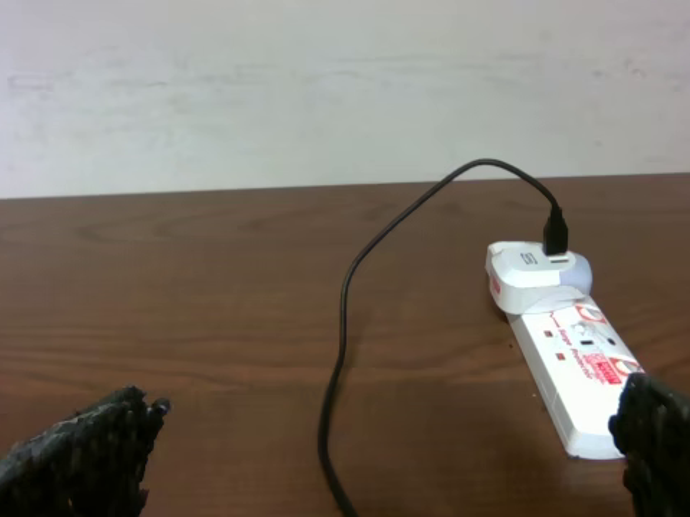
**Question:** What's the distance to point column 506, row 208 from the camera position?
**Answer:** 534 millimetres

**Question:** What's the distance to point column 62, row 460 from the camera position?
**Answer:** 72 millimetres

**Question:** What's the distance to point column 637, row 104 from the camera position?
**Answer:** 554 millimetres

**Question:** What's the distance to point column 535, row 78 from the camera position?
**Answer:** 544 millimetres

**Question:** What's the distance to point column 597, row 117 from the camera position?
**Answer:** 564 millimetres

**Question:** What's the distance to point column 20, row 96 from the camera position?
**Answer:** 577 millimetres

